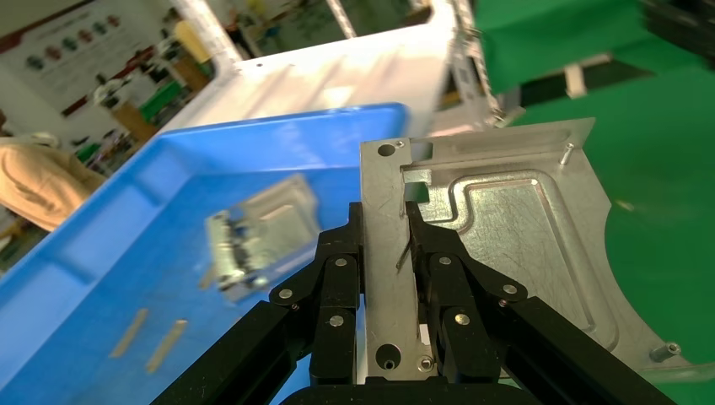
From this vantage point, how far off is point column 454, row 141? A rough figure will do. 20cm
